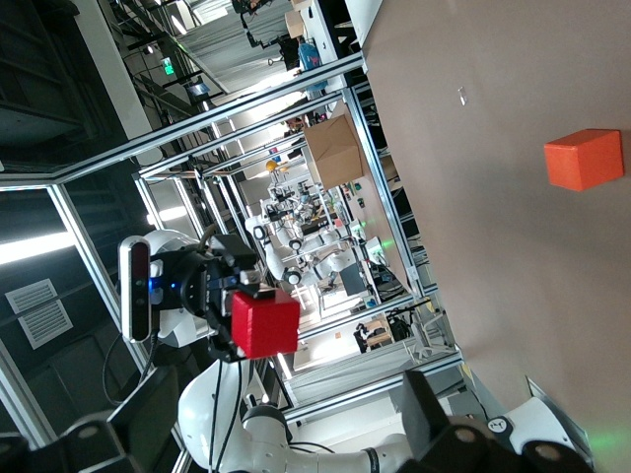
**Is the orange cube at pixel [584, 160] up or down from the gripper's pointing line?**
Up

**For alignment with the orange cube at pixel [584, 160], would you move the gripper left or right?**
Right

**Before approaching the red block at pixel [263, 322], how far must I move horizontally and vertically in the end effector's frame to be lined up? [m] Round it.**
Left by 0.04 m, then down by 0.05 m

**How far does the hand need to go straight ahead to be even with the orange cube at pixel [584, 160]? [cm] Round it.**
23 cm

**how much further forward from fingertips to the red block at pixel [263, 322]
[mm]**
222 mm

